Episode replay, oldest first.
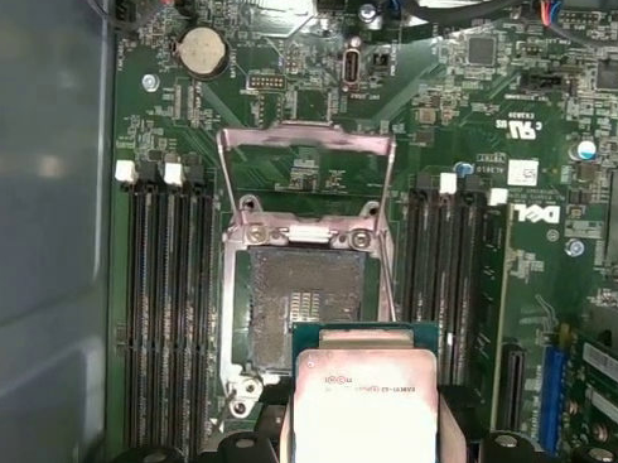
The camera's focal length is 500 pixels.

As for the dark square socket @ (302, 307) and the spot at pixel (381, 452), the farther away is the dark square socket @ (302, 307).
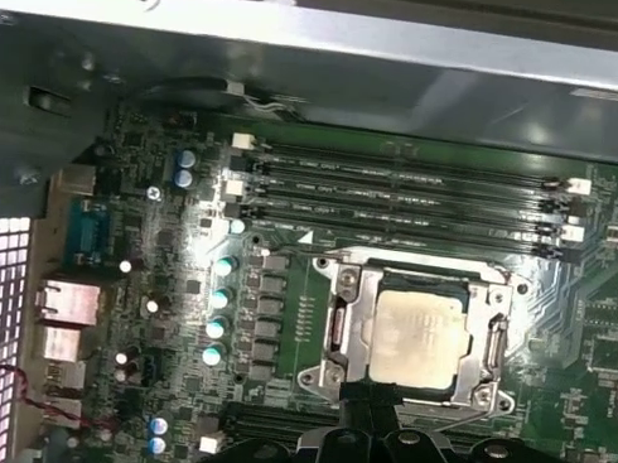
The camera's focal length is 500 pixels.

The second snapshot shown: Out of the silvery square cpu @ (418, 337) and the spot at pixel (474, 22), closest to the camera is the spot at pixel (474, 22).
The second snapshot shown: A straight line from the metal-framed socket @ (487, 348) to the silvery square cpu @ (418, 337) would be 3.4 cm long.
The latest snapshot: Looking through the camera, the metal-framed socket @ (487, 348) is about 23.0 cm away.
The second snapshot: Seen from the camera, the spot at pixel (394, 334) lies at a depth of 23.0 cm.
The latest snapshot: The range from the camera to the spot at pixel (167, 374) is 24.7 cm.
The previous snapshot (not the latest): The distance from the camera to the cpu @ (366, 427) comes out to 14.6 cm.
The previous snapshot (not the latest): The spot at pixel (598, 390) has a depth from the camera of 18.6 cm.
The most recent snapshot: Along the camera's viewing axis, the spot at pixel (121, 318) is 24.6 cm out.
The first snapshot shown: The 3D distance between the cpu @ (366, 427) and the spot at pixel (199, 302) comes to 11.2 cm.
